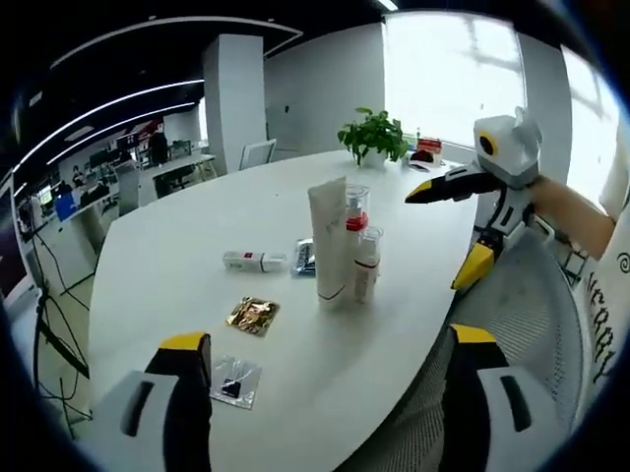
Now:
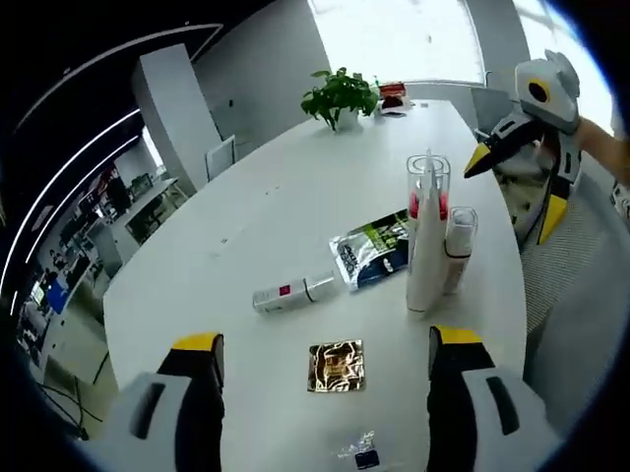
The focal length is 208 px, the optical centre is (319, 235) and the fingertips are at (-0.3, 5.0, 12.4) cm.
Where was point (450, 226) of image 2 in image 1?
[361, 238]
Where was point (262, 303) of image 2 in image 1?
[230, 258]
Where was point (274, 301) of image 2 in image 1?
[238, 259]
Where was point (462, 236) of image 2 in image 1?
[367, 248]
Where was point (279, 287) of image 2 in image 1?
[245, 252]
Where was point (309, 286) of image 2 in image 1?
[264, 259]
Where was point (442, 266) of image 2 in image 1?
[347, 268]
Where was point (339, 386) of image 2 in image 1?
[248, 328]
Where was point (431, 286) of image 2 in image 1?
[334, 280]
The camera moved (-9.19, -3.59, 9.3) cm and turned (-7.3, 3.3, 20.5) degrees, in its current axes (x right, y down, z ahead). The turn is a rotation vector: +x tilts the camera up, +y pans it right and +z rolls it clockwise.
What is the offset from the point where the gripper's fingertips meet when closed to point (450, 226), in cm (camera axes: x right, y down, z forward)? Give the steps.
Same point in image 1: (361, 238)
Lens distortion: too large to triangulate
Depth by eye ≈ 16.4 cm
Right of the camera ≈ 12.0 cm
Down from the camera ≈ -0.8 cm
Offset = (right, down, depth) − fingertips = (12.0, -0.8, 16.4) − (-0.3, 5.0, 12.4) = (12.3, -5.8, 4.0) cm
Between the fingers? no
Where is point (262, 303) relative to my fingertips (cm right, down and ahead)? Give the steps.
Same point in image 1: (230, 258)
Lens distortion: small
Corrected for the turn = (230, 258) rotated by (7.3, -3.3, -20.5) degrees = (226, 264)
Shift in y = 264 − 303 = -39 px
Pixels from centre = 264 − 235 = 29 px
Depth = (focal length × move down − pixels from centre × move ahead) ÷ shift = (208 × (-3.59) − 29 × 9.3) ÷ (-39) = (-746.72 − 269.7) ÷ (-39) = -1016.42 ÷ (-39) = 26.1 cm
Right of the camera ≈ -7.7 cm
Down from the camera ≈ 9.2 cm
Offset = (right, down, depth) − fingertips = (-7.7, 9.2, 26.1) − (-0.3, 5.0, 12.4) = (-7.4, 4.2, 13.7) cm
Between the fingers? no
